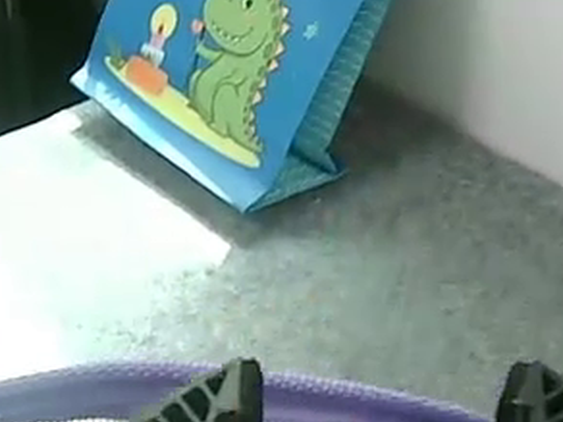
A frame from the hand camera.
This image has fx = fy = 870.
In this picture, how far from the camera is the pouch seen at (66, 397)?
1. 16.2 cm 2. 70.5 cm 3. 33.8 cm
1. 16.2 cm
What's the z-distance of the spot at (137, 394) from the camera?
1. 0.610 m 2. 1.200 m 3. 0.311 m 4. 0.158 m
4. 0.158 m
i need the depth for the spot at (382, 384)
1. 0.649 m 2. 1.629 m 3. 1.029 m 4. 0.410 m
4. 0.410 m
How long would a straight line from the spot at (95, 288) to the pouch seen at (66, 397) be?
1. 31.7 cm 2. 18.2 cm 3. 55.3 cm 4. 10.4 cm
1. 31.7 cm
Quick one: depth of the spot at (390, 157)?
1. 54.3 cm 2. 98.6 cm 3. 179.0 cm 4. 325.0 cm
1. 54.3 cm
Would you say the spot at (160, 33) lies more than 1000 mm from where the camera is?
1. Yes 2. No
2. No
